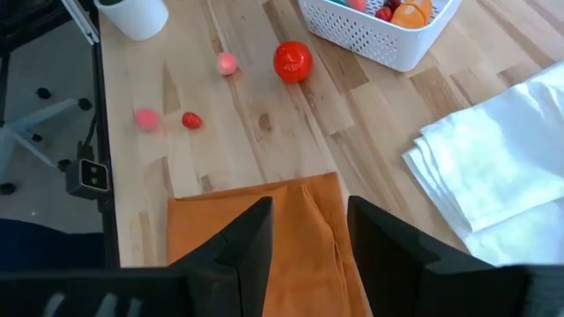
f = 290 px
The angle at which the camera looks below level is 64 deg.
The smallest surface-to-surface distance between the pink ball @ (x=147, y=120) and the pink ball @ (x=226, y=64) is 0.119 m.
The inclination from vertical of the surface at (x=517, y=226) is 89 deg.
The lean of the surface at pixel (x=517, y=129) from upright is 63 deg.
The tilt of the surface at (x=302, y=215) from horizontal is 15 deg.
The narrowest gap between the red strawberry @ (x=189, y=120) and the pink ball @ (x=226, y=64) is 0.074 m.
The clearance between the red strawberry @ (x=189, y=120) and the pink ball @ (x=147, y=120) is 0.057 m.
